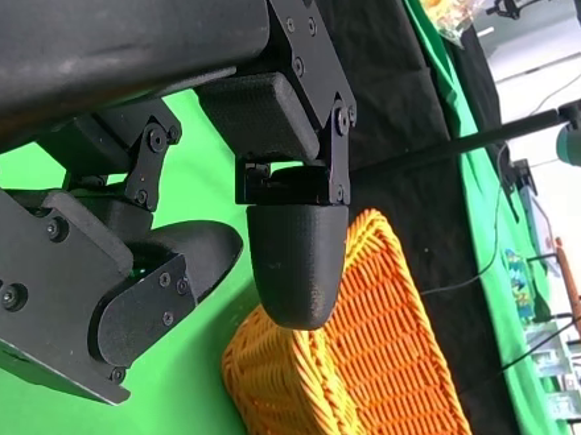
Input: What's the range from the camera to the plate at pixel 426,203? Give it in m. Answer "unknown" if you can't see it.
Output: unknown
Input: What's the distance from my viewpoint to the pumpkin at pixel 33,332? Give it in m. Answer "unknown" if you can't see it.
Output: unknown
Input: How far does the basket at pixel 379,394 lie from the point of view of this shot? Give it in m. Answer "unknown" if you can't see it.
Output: About 0.444 m.
